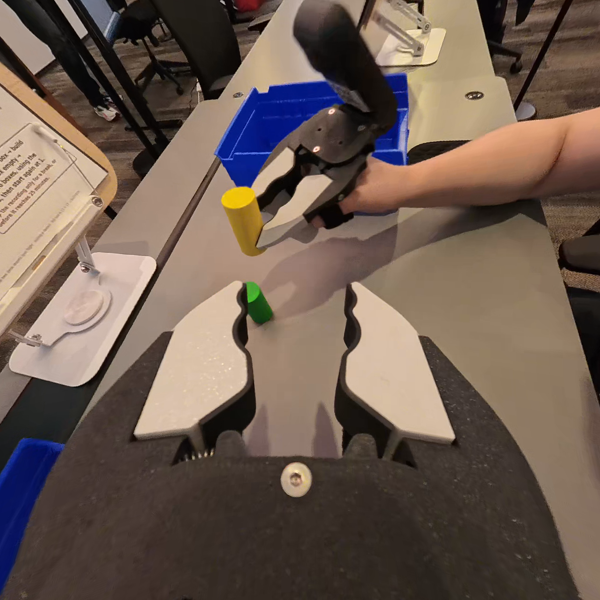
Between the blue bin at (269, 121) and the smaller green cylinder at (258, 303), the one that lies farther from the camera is the blue bin.
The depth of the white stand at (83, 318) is 39.5 centimeters.
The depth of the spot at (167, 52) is 311.1 centimeters.
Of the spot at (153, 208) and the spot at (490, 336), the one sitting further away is the spot at (153, 208).
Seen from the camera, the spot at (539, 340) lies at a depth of 29.5 centimeters.
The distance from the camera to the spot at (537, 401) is 26.7 centimeters.
